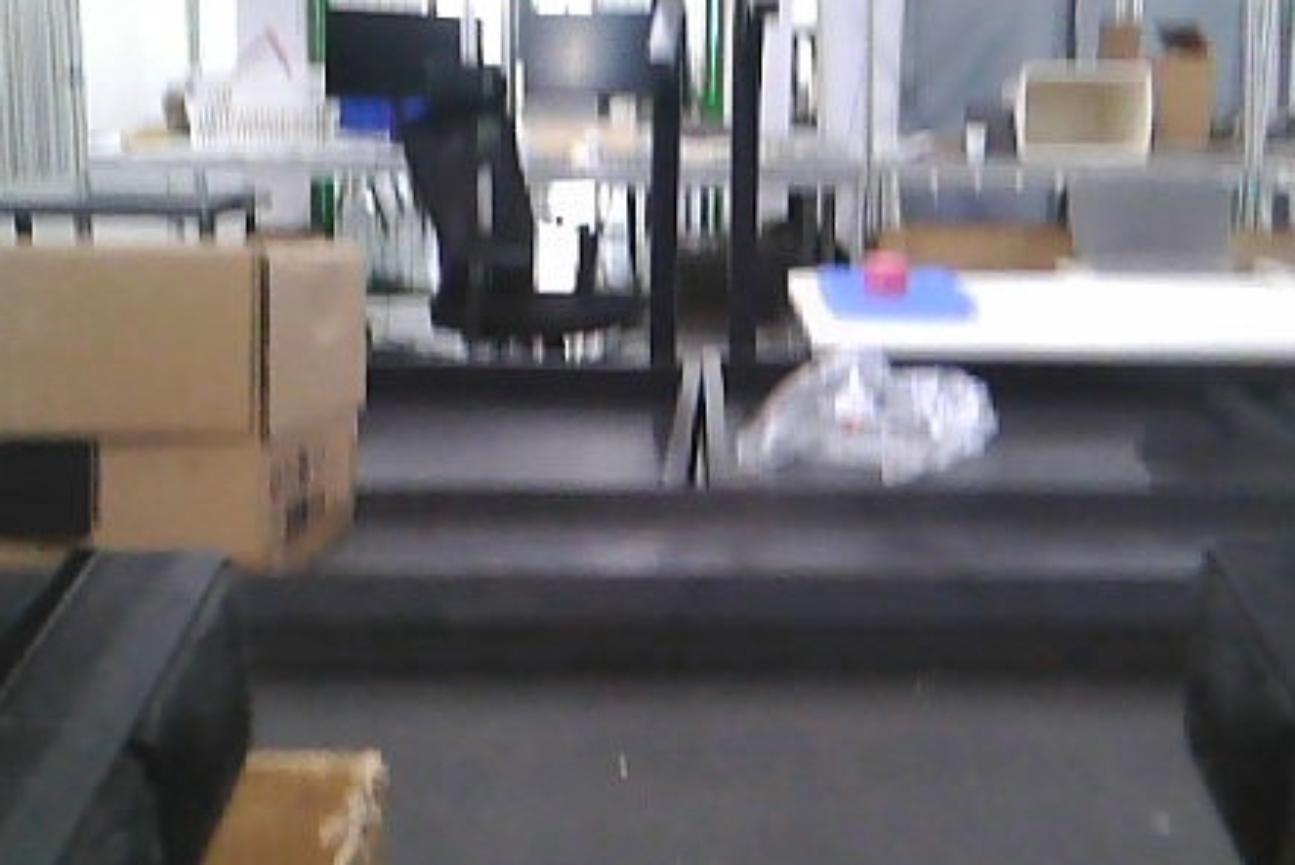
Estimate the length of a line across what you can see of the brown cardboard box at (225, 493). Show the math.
Physical size ≈ 7.8 cm
Endpoints: (218, 440), (234, 557)
Apparent size = √((234 − 218)² + (557 − 440)²) = 118 px
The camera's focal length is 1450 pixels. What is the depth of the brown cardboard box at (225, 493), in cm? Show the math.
Depth = focal length × physical size ÷ apparent size = 1450 × 7.8 ÷ 118 = 95.8 cm
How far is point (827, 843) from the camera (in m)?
0.794
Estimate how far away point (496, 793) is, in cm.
83.9
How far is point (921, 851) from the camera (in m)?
0.785
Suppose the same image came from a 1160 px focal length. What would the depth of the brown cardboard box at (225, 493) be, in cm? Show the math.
Depth = focal length × physical size ÷ apparent size = 1160 × 7.8 ÷ 118 = 76.7 cm
